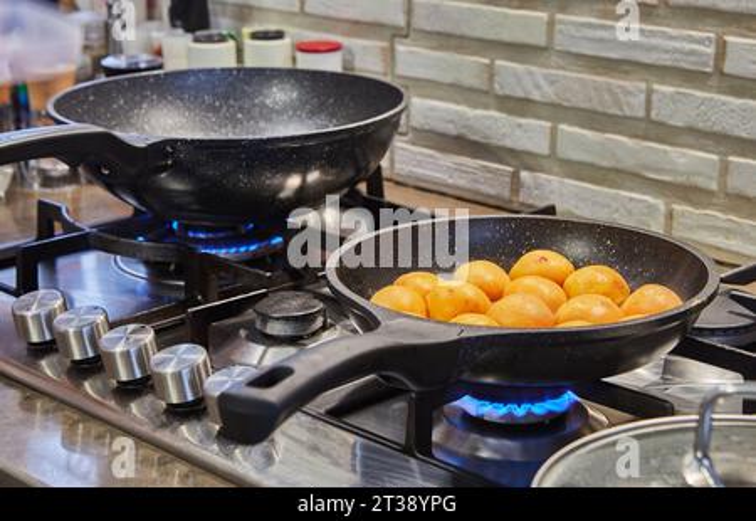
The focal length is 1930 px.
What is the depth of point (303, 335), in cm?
160.0
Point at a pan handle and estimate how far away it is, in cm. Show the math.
Location: (336, 370)
Endpoints: (220, 412), (461, 331)
Size in the image = sqrt((461 - 220)^2 + (412 - 331)^2) = 254 px
Actual size ≈ 16.3 cm
Distance = focal length * actual size / size in the image = 1930 * 16.3 / 254 = 123.9 cm
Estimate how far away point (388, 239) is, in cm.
155.2
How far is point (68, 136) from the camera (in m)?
1.584
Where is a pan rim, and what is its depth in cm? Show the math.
Location: (525, 331)
Endpoints: (330, 284), (713, 294)
Size in the image = sqrt((713 - 330)^2 + (294 - 284)^2) = 383 px
Actual size ≈ 27.1 cm
Distance = focal length * actual size / size in the image = 1930 * 27.1 / 383 = 136.6 cm
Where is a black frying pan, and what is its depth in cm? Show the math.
Location: (481, 345)
Endpoints: (222, 395), (713, 268)
Size in the image = sqrt((713 - 222)^2 + (395 - 268)^2) = 507 px
Actual size ≈ 35.2 cm
Distance = focal length * actual size / size in the image = 1930 * 35.2 / 507 = 134.0 cm
